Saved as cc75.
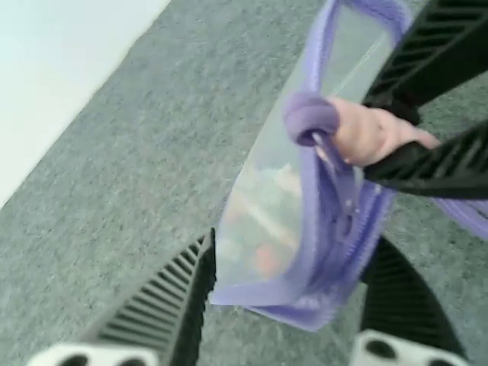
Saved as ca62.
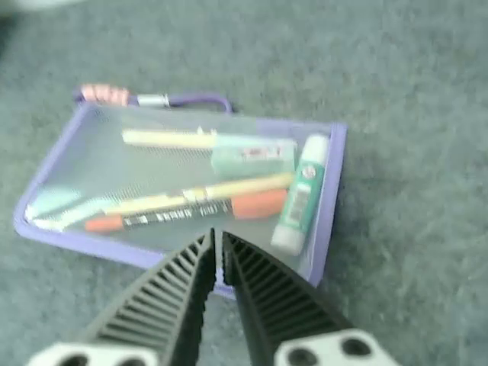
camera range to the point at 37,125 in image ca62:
31.3 centimeters
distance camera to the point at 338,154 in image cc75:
9.1 centimeters
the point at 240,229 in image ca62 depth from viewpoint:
23.4 centimeters
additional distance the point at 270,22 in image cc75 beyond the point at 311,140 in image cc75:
34.7 centimeters
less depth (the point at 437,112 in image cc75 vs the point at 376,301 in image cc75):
the point at 376,301 in image cc75
